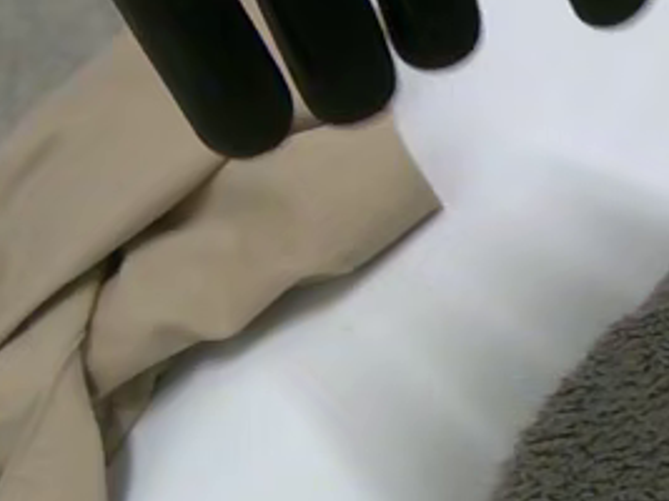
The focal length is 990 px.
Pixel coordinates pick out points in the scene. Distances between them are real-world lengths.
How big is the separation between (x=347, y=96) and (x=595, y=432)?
0.072 metres

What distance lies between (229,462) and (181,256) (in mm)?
64

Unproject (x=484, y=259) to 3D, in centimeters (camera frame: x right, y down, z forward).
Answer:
(4.1, 0.2, 26.4)

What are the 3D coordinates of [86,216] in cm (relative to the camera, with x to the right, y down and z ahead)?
(-7.6, -1.1, 32.9)

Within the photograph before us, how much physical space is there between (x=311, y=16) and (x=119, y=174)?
0.216 meters

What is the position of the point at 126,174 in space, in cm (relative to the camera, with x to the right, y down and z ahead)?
(-6.5, -2.5, 33.1)

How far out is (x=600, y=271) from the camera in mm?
236

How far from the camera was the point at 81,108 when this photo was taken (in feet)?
1.343

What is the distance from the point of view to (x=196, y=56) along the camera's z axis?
125 millimetres

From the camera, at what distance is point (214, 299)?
0.994 ft

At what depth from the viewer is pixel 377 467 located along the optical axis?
24.3cm

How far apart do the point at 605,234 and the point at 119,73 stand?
235 millimetres

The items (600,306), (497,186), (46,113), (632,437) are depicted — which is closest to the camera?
(632,437)

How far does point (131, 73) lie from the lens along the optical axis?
1.310ft

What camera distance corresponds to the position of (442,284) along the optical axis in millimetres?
268

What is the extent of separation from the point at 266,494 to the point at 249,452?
0.018m

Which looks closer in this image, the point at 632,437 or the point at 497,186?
the point at 632,437

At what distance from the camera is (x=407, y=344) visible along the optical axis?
261mm

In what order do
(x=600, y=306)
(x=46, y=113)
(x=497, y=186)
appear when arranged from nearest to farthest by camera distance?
(x=600, y=306), (x=497, y=186), (x=46, y=113)

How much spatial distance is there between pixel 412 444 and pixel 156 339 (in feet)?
0.336

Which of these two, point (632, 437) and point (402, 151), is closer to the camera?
point (632, 437)

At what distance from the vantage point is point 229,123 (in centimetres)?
12.9

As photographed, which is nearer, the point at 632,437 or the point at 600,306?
the point at 632,437
